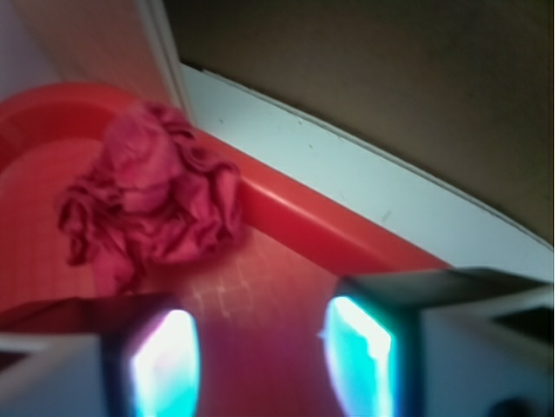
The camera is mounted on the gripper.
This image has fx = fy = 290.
the red tray at pixel (x=296, y=216) camera distance = 10 centimeters
camera range to point (x=201, y=78) = 14 centimeters
depth of point (x=278, y=78) = 13 centimeters
point (x=259, y=203) distance to camera = 10 centimeters
d(the red tray at pixel (x=296, y=216), point (x=91, y=109)) = 9 centimeters
front-most of point (x=511, y=142), point (x=91, y=109) = point (x=511, y=142)
point (x=250, y=119) camera distance = 13 centimeters
real distance point (x=278, y=78) to point (x=257, y=200) = 6 centimeters
